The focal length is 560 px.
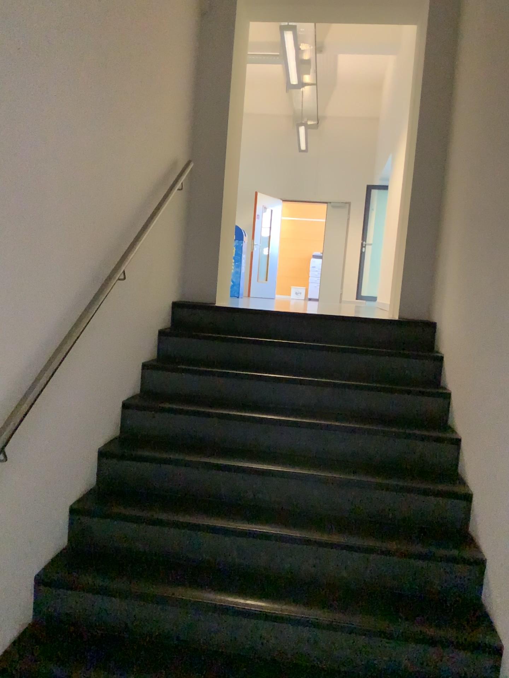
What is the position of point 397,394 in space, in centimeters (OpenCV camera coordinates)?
(77, 34, 303)

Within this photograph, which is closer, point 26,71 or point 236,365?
point 26,71

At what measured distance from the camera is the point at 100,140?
2289mm

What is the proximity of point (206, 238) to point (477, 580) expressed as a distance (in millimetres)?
2683

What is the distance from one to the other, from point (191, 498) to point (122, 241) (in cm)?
121

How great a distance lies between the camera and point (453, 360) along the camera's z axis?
2881 millimetres

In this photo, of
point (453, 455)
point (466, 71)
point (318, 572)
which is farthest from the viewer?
point (466, 71)

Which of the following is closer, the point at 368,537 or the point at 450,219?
the point at 368,537

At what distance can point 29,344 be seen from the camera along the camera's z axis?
6.10 feet

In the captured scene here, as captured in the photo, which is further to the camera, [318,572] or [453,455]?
[453,455]

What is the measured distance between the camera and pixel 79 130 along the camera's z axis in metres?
2.09

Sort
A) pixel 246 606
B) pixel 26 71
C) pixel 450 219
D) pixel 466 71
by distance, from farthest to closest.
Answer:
pixel 450 219 > pixel 466 71 > pixel 246 606 > pixel 26 71

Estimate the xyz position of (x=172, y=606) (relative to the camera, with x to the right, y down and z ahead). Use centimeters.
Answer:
(-29, 99, 202)

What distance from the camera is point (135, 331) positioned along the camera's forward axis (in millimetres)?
2984

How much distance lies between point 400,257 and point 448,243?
20.3 inches

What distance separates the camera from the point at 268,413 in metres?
2.90

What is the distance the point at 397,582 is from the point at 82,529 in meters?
1.26

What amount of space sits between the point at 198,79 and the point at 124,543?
2882 mm

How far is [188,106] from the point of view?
11.8 feet

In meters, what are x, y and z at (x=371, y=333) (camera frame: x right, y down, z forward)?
(0.71, 0.01, 3.38)

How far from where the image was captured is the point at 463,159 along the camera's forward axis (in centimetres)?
295

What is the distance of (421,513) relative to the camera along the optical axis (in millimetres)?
2373

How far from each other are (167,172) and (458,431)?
2.07 meters
